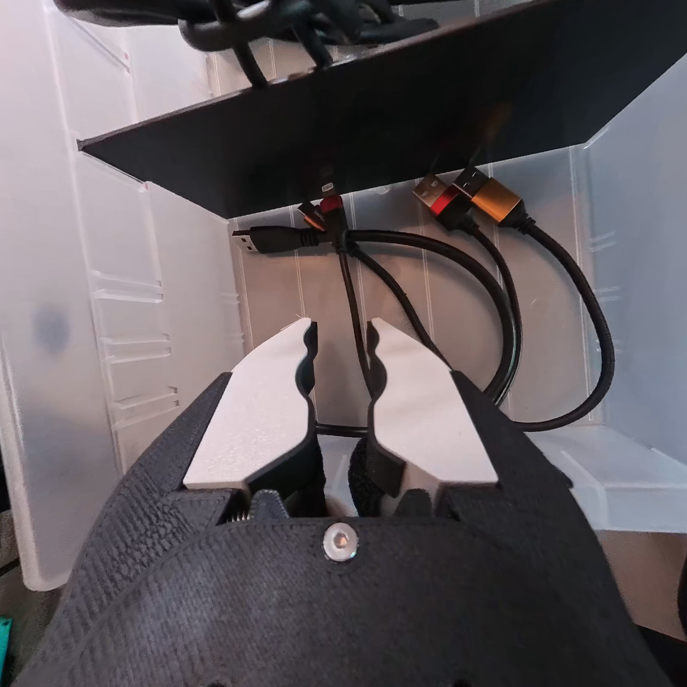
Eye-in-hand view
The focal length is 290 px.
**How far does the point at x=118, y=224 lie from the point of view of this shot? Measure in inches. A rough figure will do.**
4

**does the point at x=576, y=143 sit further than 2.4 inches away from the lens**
Yes

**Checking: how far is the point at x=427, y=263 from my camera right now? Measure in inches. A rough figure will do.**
6

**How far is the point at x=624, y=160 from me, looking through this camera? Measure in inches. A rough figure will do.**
4

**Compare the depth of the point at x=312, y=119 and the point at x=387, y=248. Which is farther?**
point at x=387, y=248

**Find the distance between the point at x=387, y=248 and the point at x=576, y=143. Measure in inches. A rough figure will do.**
4

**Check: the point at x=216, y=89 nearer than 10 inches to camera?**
Yes

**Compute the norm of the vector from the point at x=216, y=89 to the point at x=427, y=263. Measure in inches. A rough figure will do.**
6

